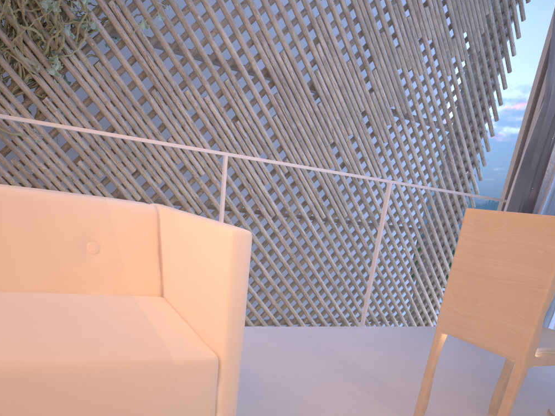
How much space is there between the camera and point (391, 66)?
3697 mm

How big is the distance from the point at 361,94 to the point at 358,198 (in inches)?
62.9

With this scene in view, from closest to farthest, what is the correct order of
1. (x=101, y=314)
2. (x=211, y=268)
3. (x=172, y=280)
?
(x=211, y=268) < (x=101, y=314) < (x=172, y=280)

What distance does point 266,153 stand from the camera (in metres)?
3.24

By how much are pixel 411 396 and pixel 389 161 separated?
2920 mm

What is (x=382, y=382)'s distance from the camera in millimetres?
1055

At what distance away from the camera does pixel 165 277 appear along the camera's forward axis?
815mm

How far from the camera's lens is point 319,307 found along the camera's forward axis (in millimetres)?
3624

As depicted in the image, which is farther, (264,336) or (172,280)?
(264,336)

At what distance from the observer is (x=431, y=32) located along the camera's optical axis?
3.85m

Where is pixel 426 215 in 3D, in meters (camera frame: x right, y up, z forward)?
(1.24, -0.06, 4.04)

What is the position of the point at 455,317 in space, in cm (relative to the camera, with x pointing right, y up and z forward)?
(31, -18, 79)

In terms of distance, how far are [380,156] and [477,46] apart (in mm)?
1079

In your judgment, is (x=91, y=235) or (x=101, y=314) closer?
(x=101, y=314)

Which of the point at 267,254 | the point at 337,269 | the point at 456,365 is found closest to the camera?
the point at 456,365

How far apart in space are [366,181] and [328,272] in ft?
2.28

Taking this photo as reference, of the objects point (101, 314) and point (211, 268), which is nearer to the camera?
point (211, 268)

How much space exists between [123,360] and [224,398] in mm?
130

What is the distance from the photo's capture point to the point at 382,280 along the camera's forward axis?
387 centimetres

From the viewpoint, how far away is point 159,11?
2.87m

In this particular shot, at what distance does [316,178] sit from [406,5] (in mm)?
1239

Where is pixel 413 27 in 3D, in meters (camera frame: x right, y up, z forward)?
(0.91, 1.11, 3.74)

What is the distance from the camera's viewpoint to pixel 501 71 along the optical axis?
4.27 meters
